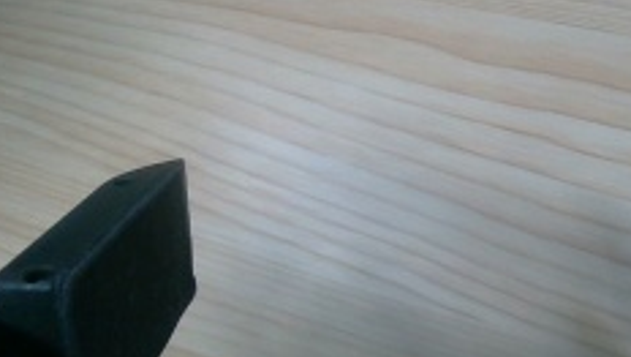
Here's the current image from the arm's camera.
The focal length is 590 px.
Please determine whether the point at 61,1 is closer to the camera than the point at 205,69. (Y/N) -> N
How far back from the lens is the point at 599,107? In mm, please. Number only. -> 138
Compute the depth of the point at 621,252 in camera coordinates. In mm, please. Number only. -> 118
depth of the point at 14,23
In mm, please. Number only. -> 209
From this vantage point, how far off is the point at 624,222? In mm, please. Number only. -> 121
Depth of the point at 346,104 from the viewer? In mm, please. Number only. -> 156
